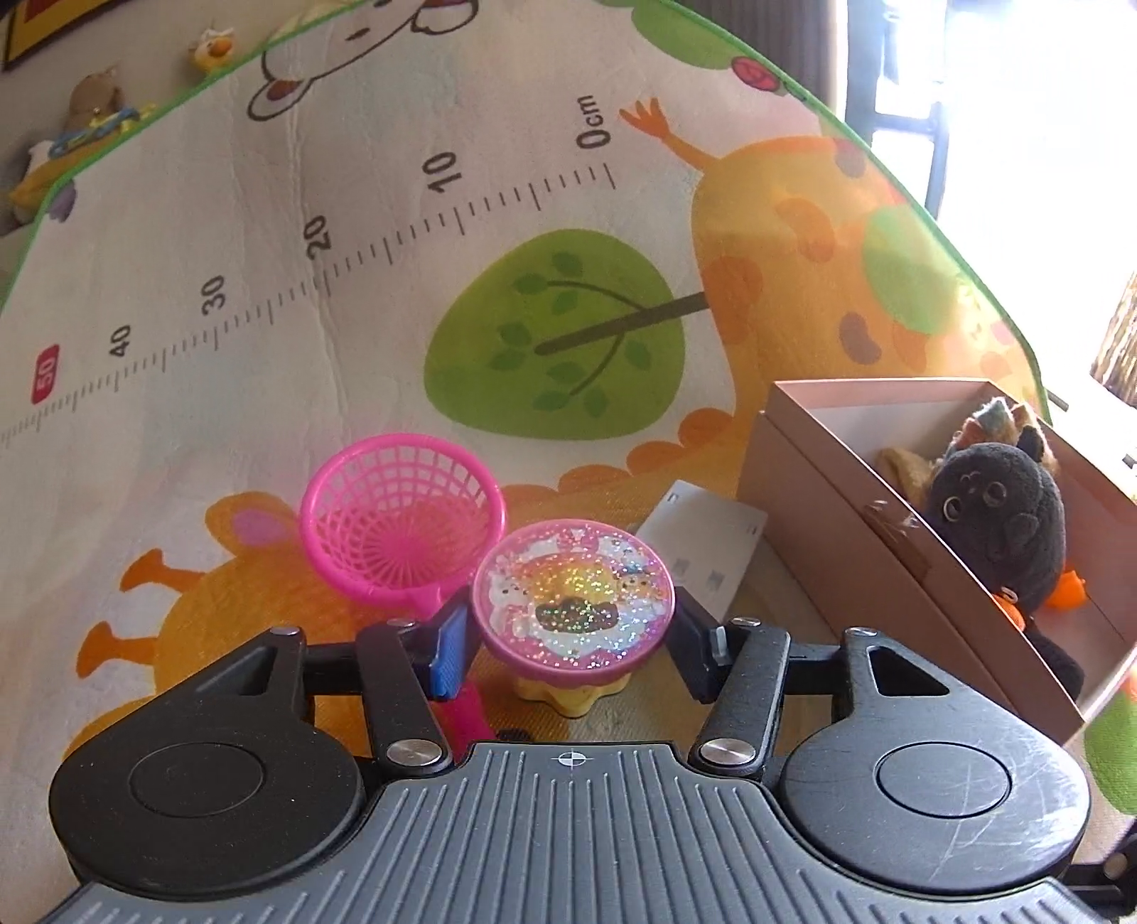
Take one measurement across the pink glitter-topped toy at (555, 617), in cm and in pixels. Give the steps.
True size ≈ 4.5 cm
Edges: (498, 657), (653, 551)
Size in the image = √((653 − 498)² + (657 − 551)²) = 188 px
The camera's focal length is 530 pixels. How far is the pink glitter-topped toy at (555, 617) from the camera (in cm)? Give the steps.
Distance from the camera = focal length × true size ÷ size in the image = 530 × 4.5 ÷ 188 = 12.7 cm
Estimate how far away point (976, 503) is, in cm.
17.0
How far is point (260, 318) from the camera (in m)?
0.323
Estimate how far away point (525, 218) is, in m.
0.312
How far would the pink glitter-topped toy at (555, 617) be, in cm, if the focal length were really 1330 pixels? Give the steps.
Distance from the camera = focal length × true size ÷ size in the image = 1330 × 4.5 ÷ 188 = 31.8 cm
